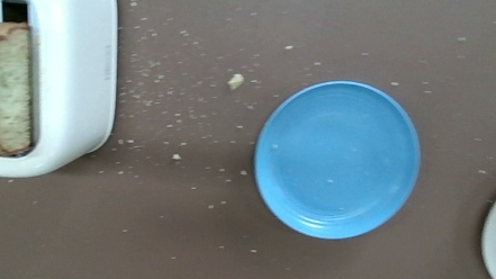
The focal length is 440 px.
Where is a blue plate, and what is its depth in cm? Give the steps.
Location: (337, 150)
Edge pixels: (255, 160), (418, 160)
Apparent size = 418 − 255 = 163 px
True size ≈ 19.8 cm
Distance = focal length × true size ÷ apparent size = 440 × 19.8 ÷ 163 = 53.4 cm
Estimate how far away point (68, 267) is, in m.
0.608
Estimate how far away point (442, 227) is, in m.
0.570
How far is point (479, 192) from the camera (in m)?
0.557
